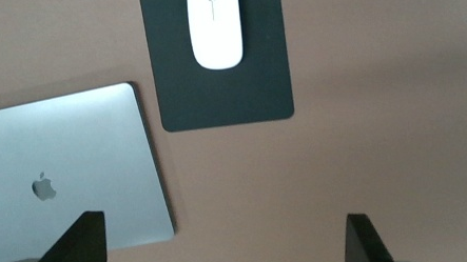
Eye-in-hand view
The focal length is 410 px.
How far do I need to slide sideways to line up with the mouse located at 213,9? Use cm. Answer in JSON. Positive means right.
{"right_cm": -3}
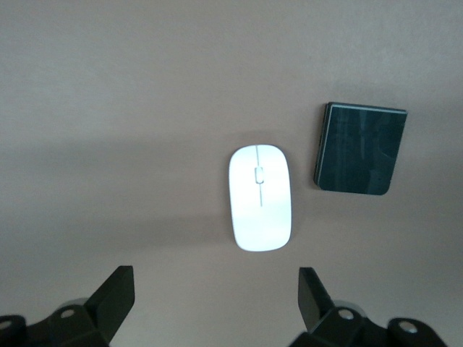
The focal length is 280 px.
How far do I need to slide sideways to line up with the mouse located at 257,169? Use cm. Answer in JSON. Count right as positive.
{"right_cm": 3}
